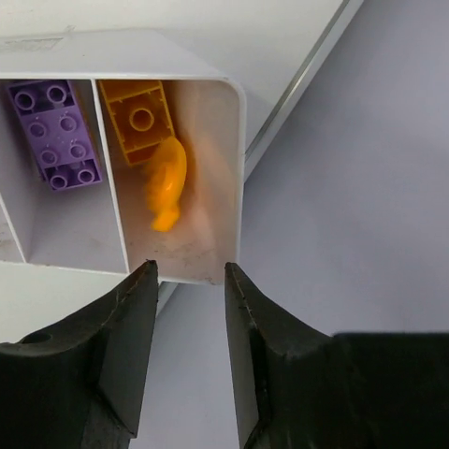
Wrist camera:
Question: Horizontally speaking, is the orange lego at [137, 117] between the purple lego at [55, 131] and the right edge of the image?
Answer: yes

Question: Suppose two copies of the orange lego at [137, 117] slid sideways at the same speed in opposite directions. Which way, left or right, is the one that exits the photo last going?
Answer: right

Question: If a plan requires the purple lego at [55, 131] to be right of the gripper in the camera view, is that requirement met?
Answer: no

